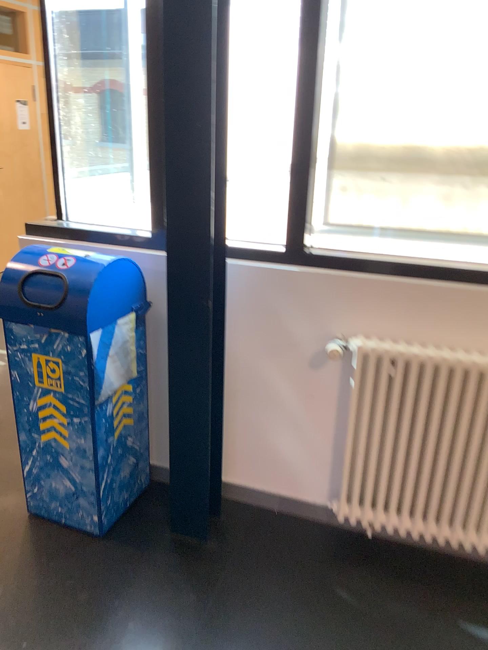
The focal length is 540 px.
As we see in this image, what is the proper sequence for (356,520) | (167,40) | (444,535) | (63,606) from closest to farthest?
(167,40), (63,606), (444,535), (356,520)

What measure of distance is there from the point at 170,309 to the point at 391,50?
1148 millimetres

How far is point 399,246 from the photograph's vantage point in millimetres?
1946

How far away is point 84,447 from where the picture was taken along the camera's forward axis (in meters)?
2.00

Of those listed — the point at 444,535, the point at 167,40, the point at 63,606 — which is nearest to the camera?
the point at 167,40

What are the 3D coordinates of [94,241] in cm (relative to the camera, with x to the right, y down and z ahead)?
(-61, -31, 221)

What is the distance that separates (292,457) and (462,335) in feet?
2.74

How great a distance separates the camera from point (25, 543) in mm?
2080

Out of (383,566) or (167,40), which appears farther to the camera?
(383,566)

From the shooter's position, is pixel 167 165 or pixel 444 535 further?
pixel 444 535

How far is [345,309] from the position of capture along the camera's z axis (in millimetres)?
1924

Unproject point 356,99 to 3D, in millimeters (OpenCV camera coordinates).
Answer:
(397, -771, 1900)

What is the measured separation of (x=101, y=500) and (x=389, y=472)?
1.08 meters

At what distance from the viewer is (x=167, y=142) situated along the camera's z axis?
1.66 m

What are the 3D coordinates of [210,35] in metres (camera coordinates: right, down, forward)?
(-0.10, -0.86, 1.64)

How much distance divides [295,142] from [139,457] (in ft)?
4.65

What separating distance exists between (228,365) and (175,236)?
0.63 m

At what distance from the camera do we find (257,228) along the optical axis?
198 centimetres

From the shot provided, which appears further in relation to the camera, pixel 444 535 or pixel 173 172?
pixel 444 535

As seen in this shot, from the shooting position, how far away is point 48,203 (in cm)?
233

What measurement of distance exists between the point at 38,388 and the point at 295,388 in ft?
3.17

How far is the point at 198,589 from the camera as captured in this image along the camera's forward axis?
6.23 ft

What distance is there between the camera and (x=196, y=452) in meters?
1.98
